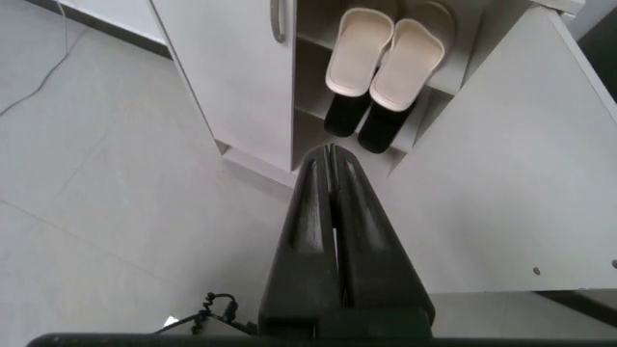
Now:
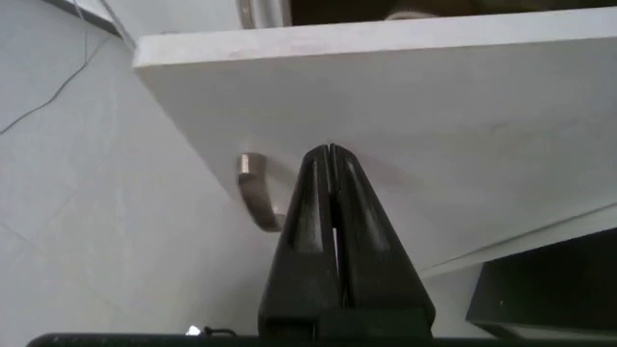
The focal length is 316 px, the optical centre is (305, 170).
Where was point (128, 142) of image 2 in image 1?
[121, 124]
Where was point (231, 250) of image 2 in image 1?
[226, 207]
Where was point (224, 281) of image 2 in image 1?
[223, 232]
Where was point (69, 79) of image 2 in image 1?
[53, 70]
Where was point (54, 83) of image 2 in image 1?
[37, 74]
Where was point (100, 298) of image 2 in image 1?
[114, 257]
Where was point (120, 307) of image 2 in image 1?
[133, 263]
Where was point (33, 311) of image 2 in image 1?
[52, 274]
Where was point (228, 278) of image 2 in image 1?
[226, 229]
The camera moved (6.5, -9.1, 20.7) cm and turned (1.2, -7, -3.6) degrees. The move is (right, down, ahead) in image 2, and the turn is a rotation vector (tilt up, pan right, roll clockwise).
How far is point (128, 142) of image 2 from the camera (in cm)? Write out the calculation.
In image 1: (121, 124)
Lens distortion: small
Corrected for the turn = (121, 124) rotated by (-1.2, 7, 3.6) degrees = (173, 124)
Disparity in x = 173 - 128 = 45 px
Pixels from centre = 173 - 305 = -132 px
Depth = (focal length * move right - pixels from centre * move ahead) / disparity = (316 * 6.5 - (-132) * 20.7) / 45 = (2054 - (-2732.4)) / 45 = 4786.4 / 45 = 106.4 cm
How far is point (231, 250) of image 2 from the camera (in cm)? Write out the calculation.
In image 1: (226, 207)
Lens distortion: small
Corrected for the turn = (226, 207) rotated by (-1.2, 7, 3.6) degrees = (264, 209)
Disparity in y = 209 - 250 = -41 px
Pixels from centre = 209 - 170 = 39 px
Depth = (focal length * move down - pixels from centre * move ahead) / disparity = (316 * (-9.1) - 39 * 20.7) / (-41) = (-2875.6 - 807.3) / (-41) = -3682.9 / (-41) = 89.8 cm
